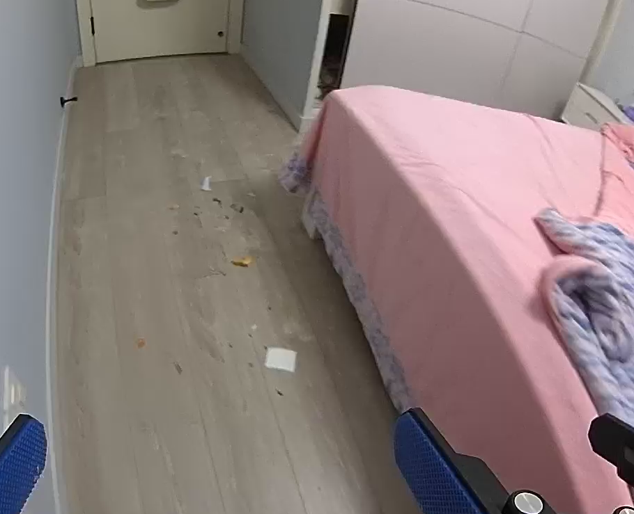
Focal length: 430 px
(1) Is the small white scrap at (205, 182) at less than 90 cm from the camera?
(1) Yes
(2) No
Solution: (2) No
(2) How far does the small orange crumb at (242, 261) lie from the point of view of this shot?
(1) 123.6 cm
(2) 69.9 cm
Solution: (1) 123.6 cm
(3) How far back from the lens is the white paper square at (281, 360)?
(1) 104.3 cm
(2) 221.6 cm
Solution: (1) 104.3 cm
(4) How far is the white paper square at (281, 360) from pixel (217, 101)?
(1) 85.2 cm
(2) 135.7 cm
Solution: (2) 135.7 cm
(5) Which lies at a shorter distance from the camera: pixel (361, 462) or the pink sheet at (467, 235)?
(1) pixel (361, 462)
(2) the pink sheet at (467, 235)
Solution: (2) the pink sheet at (467, 235)
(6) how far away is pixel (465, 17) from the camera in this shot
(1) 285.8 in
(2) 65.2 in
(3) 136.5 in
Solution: (2) 65.2 in
